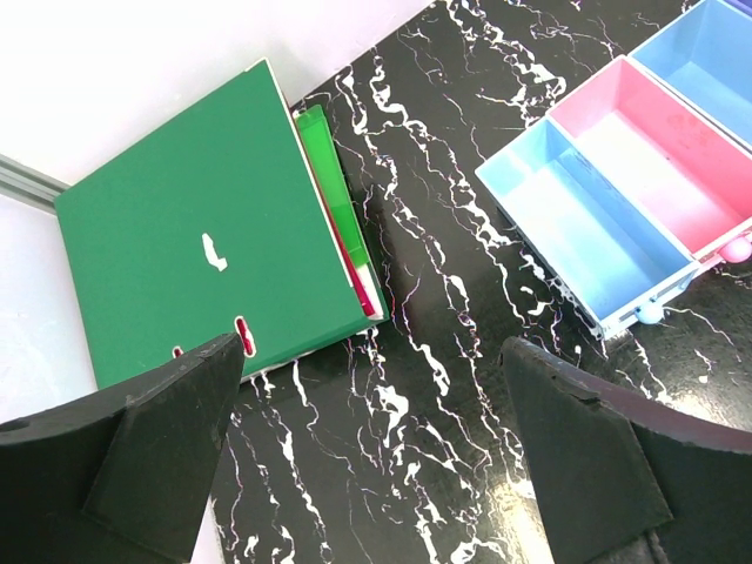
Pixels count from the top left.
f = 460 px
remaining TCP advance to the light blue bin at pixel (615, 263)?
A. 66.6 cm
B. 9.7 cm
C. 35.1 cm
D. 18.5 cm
D
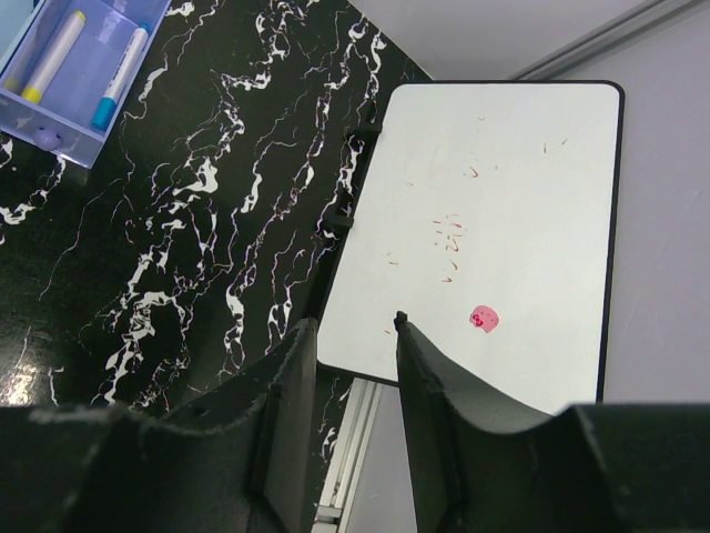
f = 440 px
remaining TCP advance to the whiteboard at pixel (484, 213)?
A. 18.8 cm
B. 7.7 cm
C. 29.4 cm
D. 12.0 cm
C
